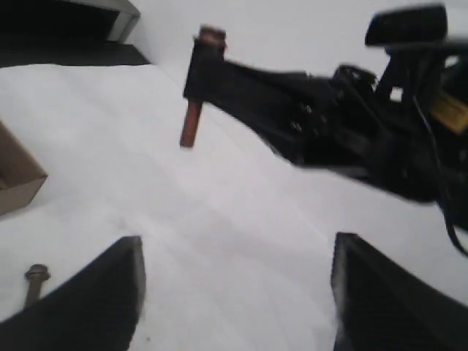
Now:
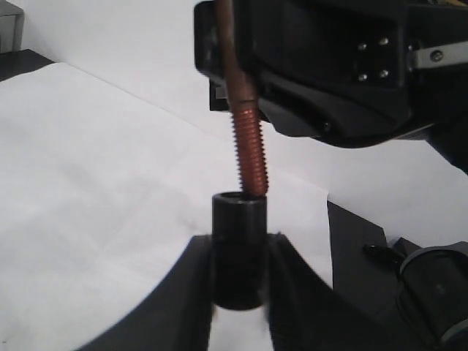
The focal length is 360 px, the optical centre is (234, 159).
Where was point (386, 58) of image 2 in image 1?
moved
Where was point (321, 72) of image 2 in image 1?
moved
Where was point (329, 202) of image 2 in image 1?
hidden
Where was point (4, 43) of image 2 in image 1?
[113, 34]
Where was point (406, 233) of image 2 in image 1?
hidden
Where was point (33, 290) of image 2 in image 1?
[97, 250]
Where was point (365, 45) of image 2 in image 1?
moved
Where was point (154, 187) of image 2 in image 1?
[204, 198]
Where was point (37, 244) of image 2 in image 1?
[107, 213]
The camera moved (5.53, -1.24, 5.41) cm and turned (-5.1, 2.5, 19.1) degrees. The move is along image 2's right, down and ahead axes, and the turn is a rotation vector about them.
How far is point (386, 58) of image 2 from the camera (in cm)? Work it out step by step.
In image 1: it moved, so can't triangulate
Depth ≈ 12.5 cm
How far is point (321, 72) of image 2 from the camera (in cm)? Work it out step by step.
In image 1: it moved, so can't triangulate
Depth ≈ 11.9 cm
